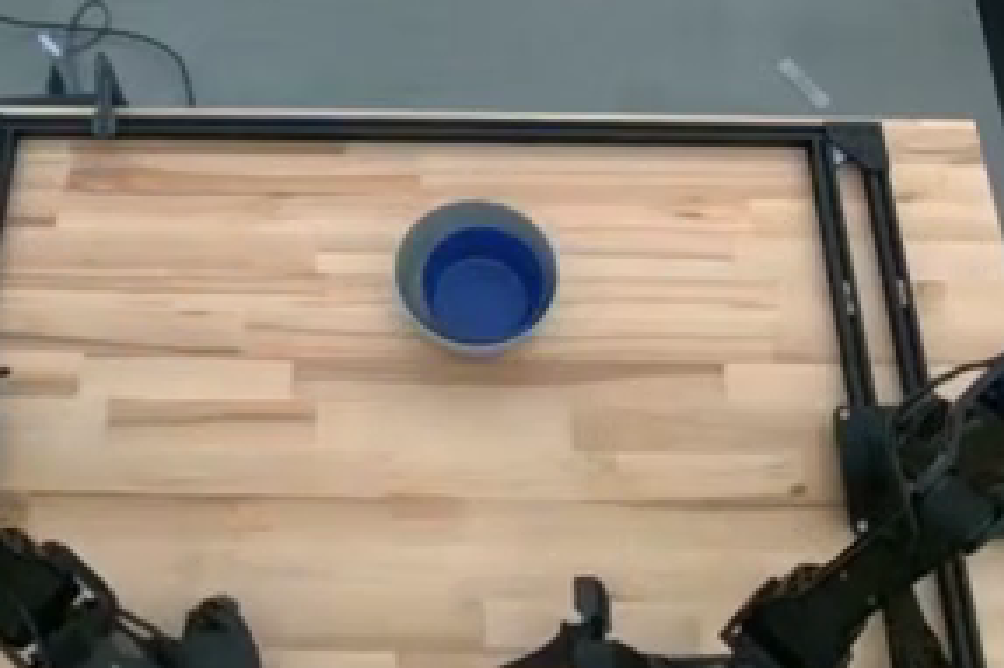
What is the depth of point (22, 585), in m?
0.78
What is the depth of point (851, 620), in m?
0.76
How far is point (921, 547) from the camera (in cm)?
69.2
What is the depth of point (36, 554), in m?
0.79
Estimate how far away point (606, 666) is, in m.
0.79
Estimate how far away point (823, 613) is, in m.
0.77
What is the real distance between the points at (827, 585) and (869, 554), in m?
0.05
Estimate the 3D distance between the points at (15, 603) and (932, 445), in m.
0.70
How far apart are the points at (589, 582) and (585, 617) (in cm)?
2.7
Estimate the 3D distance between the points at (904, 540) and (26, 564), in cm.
58.5
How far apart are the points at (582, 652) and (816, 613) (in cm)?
16.5
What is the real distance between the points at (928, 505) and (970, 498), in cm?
2.4
